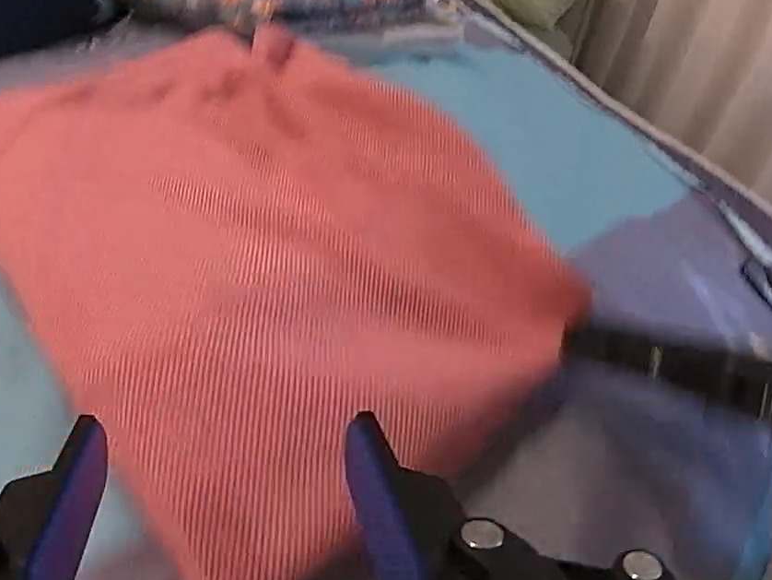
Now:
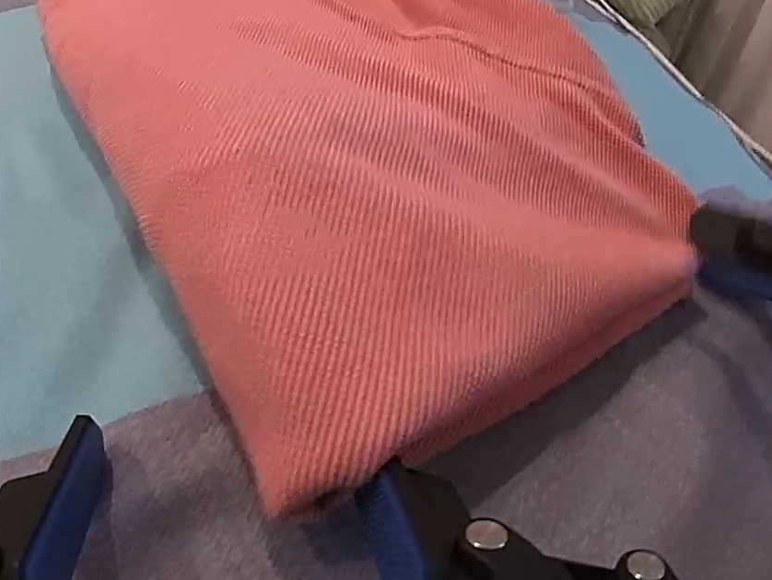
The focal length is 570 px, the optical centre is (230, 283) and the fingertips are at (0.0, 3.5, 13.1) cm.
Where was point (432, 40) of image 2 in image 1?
[311, 162]
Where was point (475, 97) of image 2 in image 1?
[353, 222]
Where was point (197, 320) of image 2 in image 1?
[130, 479]
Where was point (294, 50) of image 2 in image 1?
[186, 190]
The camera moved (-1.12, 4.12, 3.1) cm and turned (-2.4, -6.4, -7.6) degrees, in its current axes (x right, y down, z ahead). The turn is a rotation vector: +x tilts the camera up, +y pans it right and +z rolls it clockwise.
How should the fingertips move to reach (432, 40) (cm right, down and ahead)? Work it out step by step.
In image 1: (311, 162)
Lens distortion: too large to triangulate
Depth: about 19.3 cm
Right of the camera: about 7.7 cm
Down from the camera: about -9.3 cm
From the fingertips = (right, down, depth) - fingertips = (7.7, -9.3, 19.3) - (0.0, 3.5, 13.1) = (7.7, -12.8, 6.2) cm
Between the fingers? no
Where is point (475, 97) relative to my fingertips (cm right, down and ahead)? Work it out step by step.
In image 1: (353, 222)
Lens distortion: too large to triangulate
Depth: about 16.4 cm
Right of the camera: about 7.9 cm
Down from the camera: about -6.0 cm
From the fingertips = (right, down, depth) - fingertips = (7.9, -6.0, 16.4) - (0.0, 3.5, 13.1) = (7.9, -9.5, 3.3) cm
Between the fingers? no
